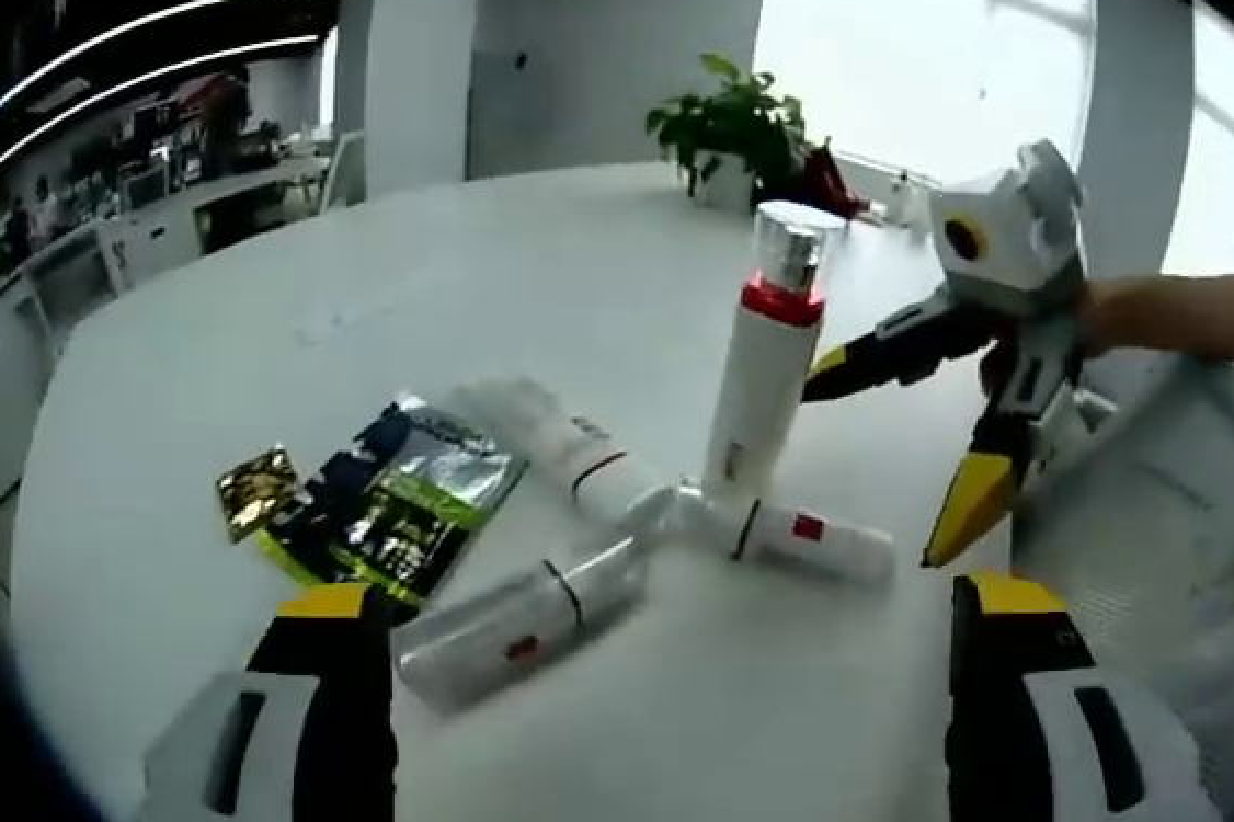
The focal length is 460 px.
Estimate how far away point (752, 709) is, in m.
0.159
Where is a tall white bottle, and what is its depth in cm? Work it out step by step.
Location: (777, 329)
Edges: (730, 344), (812, 361)
Apparent size = sqrt((812 - 730)^2 + (361 - 344)^2) = 84 px
Physical size: about 4.0 cm
Depth = focal length * physical size / apparent size = 460 * 4.0 / 84 = 21.9 cm
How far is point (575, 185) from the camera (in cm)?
107.8
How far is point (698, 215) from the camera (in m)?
0.894
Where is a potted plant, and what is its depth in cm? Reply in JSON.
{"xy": [733, 141], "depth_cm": 86.6}
